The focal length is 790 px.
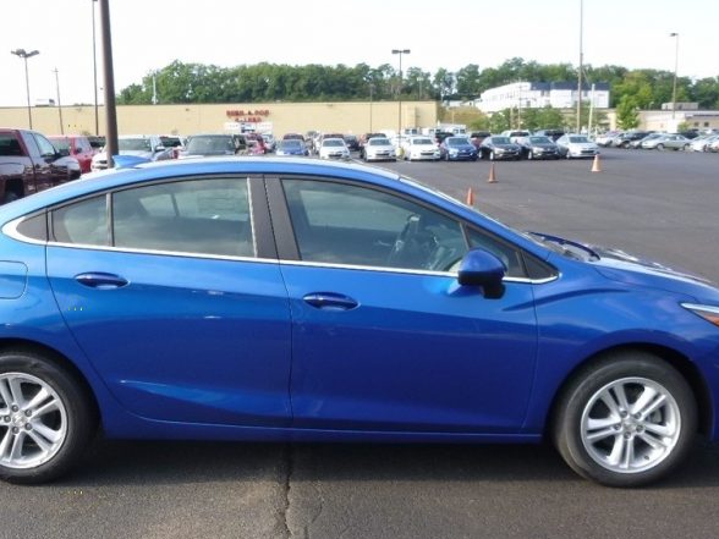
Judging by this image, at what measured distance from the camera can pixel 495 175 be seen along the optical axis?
3106 centimetres

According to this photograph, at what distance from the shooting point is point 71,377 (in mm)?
3790

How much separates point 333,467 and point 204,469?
2.19ft

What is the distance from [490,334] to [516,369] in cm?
22

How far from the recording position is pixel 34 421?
381 cm

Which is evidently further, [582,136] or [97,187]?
[582,136]

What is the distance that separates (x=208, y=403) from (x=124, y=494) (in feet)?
1.97

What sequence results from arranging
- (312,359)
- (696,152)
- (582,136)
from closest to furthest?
1. (312,359)
2. (582,136)
3. (696,152)

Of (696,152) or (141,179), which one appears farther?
(696,152)

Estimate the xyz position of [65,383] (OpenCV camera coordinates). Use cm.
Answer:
(-142, 55, 376)

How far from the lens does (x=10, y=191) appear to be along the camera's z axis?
12.7 metres

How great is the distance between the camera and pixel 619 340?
383cm

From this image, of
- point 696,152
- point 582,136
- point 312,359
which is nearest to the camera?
point 312,359

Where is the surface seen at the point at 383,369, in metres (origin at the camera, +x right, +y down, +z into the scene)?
(0.11, 0.47, 3.75)

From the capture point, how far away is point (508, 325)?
376 centimetres

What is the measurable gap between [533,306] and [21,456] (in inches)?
103

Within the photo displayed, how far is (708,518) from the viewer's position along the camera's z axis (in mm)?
3700

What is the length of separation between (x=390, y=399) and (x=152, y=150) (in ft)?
79.0

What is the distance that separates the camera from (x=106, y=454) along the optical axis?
4277 millimetres

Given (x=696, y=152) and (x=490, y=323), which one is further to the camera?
(x=696, y=152)

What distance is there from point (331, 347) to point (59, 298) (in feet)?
4.34

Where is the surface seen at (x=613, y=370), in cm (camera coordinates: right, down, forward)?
(121, 48, 387)

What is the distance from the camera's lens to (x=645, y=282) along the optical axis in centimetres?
400
